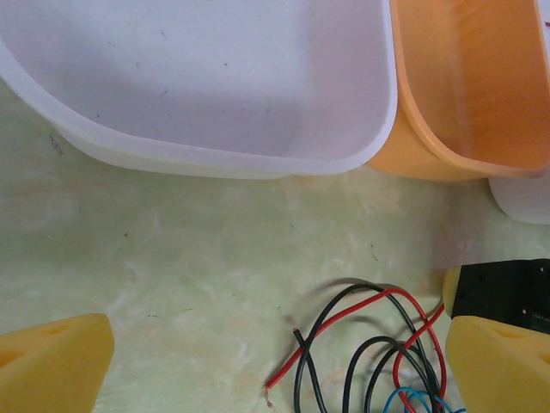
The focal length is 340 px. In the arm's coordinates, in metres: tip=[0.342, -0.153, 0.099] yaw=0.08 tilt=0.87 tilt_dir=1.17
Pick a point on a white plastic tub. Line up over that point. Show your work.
White plastic tub: pixel (212, 88)
Spot straight below the gripper: (196, 299)
Gap right in the picture ≈ -0.001 m
Gap up in the picture ≈ 0.113 m
Picture right, in the arm's axes = (cos(yaw), sin(yaw)) = (cos(0.08), sin(0.08)) = (0.997, 0.080)
Picture up, in the arm's axes = (-sin(yaw), cos(yaw)) = (-0.080, 0.997)
Move = gap right * picture right + gap up * picture up = -0.001 * (0.997, 0.080) + 0.113 * (-0.080, 0.997) = (-0.010, 0.113) m
Goal = tip + move = (0.342, -0.153) + (-0.010, 0.113) = (0.332, -0.040) m
Distance to move = sqrt((-0.010)^2 + 0.113^2) = 0.113 m
Lined up already (within 0.02 m)? 0.113 >= 0.02, so no
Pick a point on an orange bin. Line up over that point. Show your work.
Orange bin: pixel (473, 120)
Spot straight below the gripper: (196, 299)
Gap right in the picture ≈ 0.225 m
Gap up in the picture ≈ 0.148 m
Picture right, in the arm's axes = (cos(yaw), sin(yaw)) = (cos(0.08), sin(0.08)) = (0.997, 0.080)
Picture up, in the arm's axes = (-sin(yaw), cos(yaw)) = (-0.080, 0.997)
Move = gap right * picture right + gap up * picture up = 0.225 * (0.997, 0.080) + 0.148 * (-0.080, 0.997) = (0.212, 0.166) m
Goal = tip + move = (0.342, -0.153) + (0.212, 0.166) = (0.554, 0.013) m
Distance to move = sqrt(0.212^2 + 0.166^2) = 0.269 m
Lined up already (within 0.02 m)? 0.269 >= 0.02, so no
